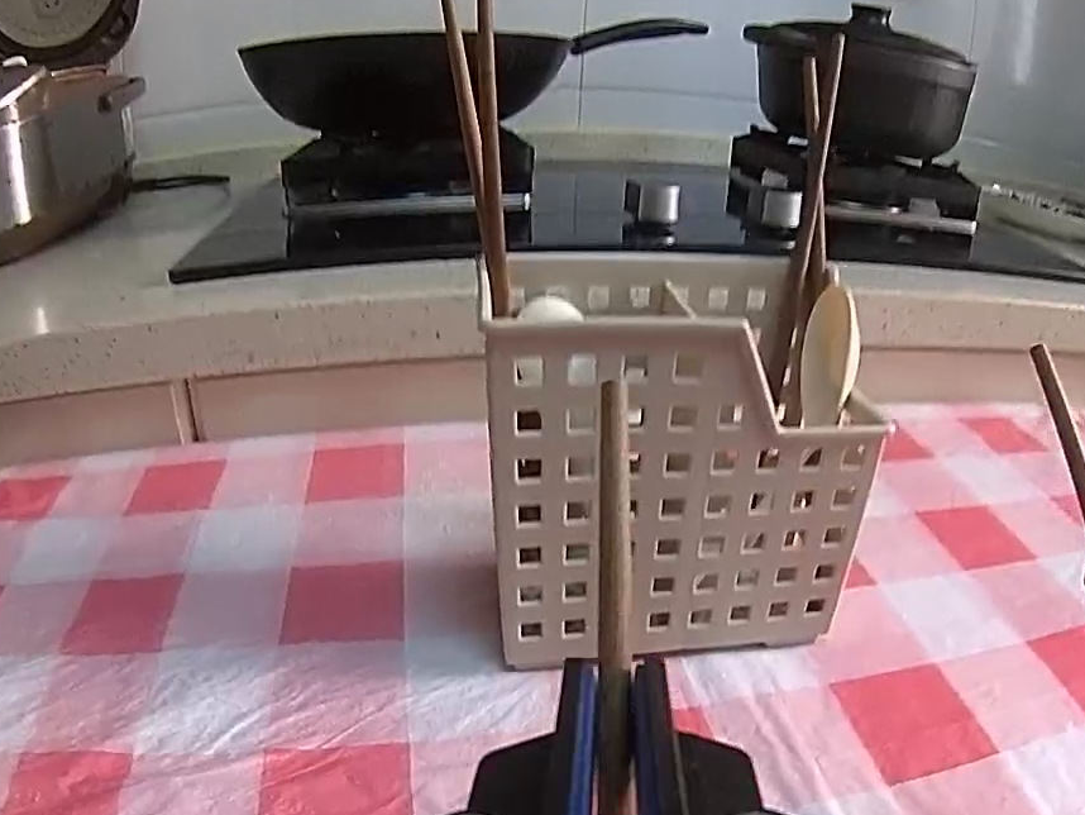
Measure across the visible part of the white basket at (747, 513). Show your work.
Actual span ≈ 14.2 cm
Opposite edges: (491, 463), (886, 438)
Span in the image = √((886 - 491)² + (463 - 438)²) = 396 px
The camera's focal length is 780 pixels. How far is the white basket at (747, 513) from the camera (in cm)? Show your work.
Depth = focal length · actual span / span in the image = 780 · 14.2 / 396 = 28.0 cm
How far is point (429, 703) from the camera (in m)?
0.290
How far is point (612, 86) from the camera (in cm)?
92.7
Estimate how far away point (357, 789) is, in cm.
25.2
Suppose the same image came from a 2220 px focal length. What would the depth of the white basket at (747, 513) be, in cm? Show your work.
Depth = focal length · actual span / span in the image = 2220 · 14.2 / 396 = 79.6 cm
